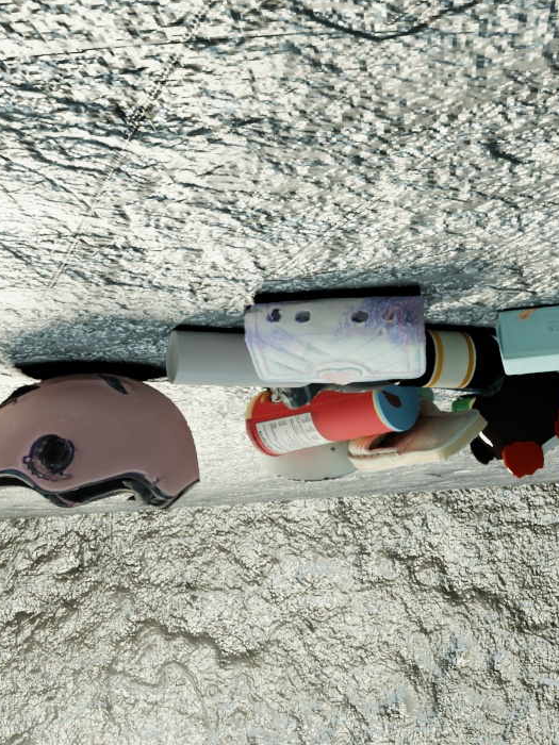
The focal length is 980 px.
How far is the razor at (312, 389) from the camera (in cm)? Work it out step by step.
Edges: (272, 398), (392, 384)
True size across the view ≈ 13.2 cm
Apparent size = √((392 − 272)² + (398 − 384)²) = 121 px
Distance = focal length × true size / apparent size = 980 × 13.2 / 121 = 106.9 cm
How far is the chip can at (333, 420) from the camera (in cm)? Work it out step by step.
Edges: (245, 423), (417, 417)
True size across the view ≈ 21.1 cm
Apparent size = √((417 − 245)² + (423 − 417)²) = 172 px
Distance = focal length × true size / apparent size = 980 × 21.1 / 172 = 120.2 cm
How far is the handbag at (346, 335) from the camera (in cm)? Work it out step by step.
Edges: (245, 344), (425, 336)
True size across the view ≈ 16.3 cm
Apparent size = √((425 − 245)² + (344 − 336)²) = 180 px
Distance = focal length × true size / apparent size = 980 × 16.3 / 180 = 88.7 cm
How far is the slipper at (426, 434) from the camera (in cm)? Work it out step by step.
Edges: (365, 471), (471, 409)
True size across the view ≈ 15.2 cm
Apparent size = √((471 − 365)² + (471 − 409)²) = 123 px
Distance = focal length × true size / apparent size = 980 × 15.2 / 123 = 121.1 cm
